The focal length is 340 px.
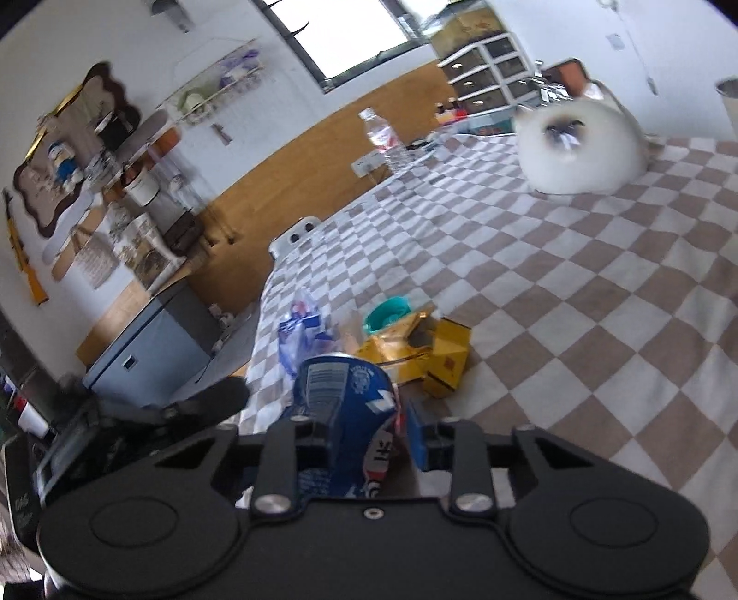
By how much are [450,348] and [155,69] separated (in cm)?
188.6

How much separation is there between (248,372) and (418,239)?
11.94 inches

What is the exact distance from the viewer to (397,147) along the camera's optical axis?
0.776m

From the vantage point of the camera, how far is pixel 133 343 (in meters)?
1.244

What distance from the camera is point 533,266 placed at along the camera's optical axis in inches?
10.91

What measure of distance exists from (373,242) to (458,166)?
0.278 meters

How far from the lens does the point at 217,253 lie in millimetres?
1528

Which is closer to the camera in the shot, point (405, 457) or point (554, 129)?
point (405, 457)

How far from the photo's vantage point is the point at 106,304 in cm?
147.6

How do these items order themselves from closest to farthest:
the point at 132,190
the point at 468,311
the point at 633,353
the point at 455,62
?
the point at 633,353, the point at 468,311, the point at 455,62, the point at 132,190

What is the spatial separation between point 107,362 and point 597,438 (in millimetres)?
1776

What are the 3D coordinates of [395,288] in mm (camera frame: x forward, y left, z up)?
(396, -21, 38)

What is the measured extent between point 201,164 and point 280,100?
0.476 metres

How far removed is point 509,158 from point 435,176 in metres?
0.203

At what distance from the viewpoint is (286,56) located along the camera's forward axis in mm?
1231

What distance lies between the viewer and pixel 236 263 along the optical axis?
5.156ft

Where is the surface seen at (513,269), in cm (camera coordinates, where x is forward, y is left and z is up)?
(29.2, -12.2, 4.7)

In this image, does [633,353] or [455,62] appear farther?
[455,62]

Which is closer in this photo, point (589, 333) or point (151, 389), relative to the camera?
point (589, 333)

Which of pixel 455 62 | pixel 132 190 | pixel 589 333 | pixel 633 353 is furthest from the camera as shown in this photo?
pixel 132 190

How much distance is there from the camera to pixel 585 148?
27.9cm

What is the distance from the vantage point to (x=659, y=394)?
129mm

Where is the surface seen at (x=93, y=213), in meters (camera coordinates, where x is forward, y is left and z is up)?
(1.272, 1.486, 0.562)
